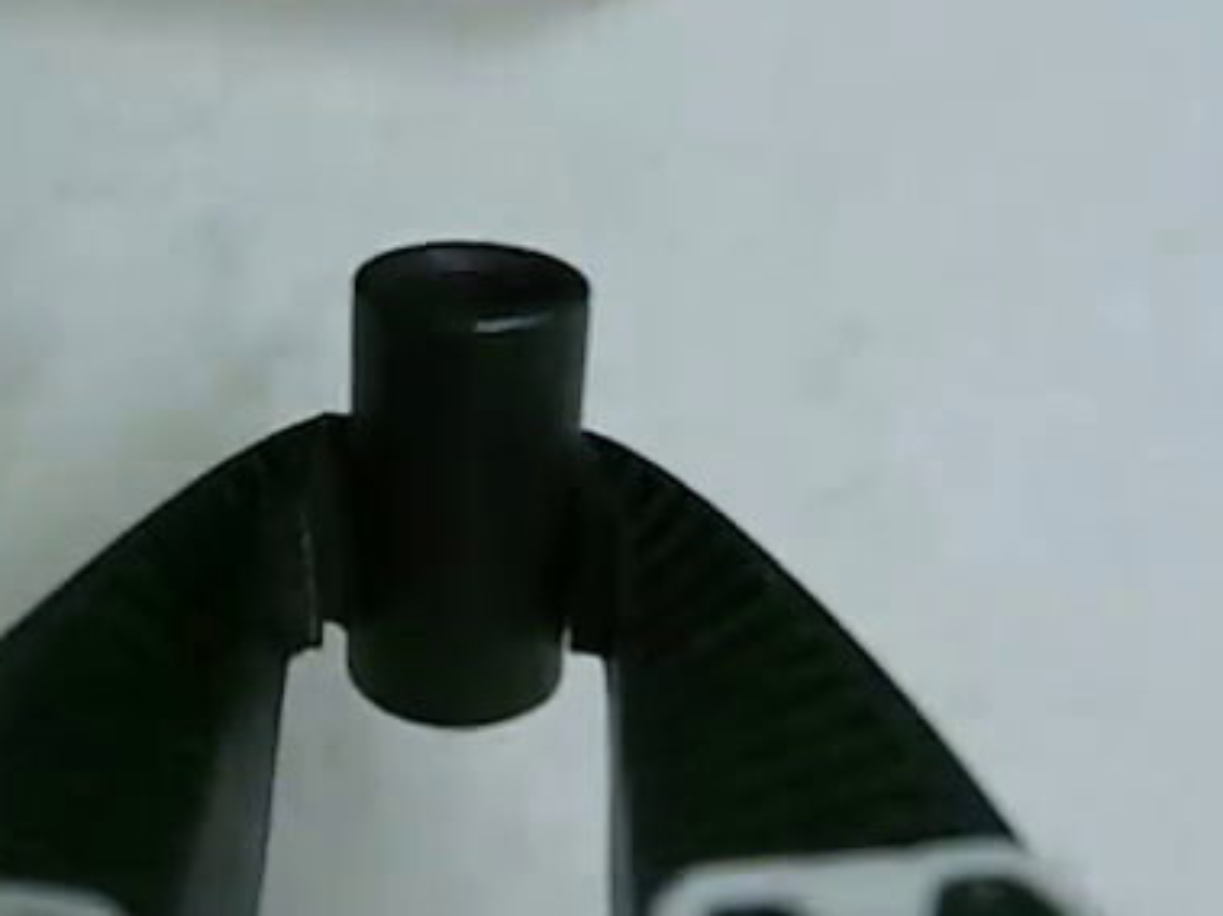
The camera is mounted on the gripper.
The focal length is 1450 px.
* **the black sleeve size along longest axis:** 4.3 cm.
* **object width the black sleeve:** 1.8 cm.
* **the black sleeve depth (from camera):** 11.5 cm.
